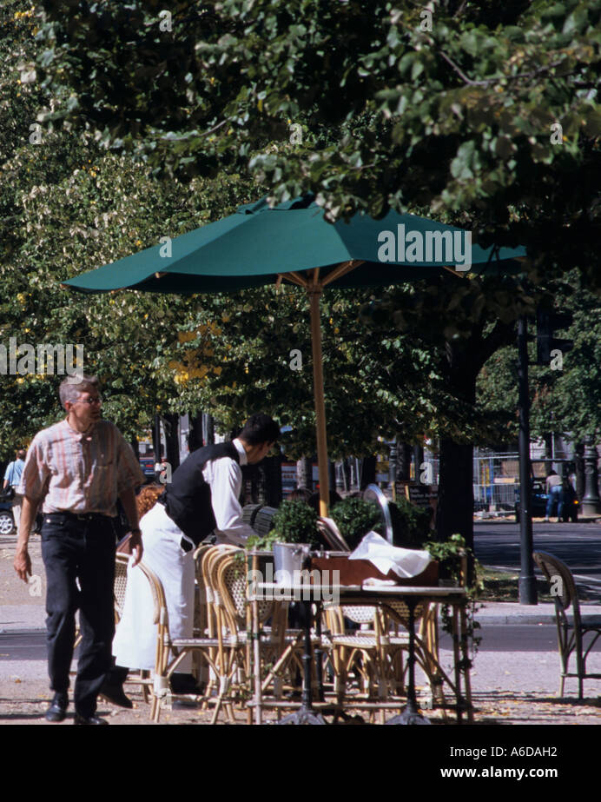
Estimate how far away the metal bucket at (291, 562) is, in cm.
1483.6
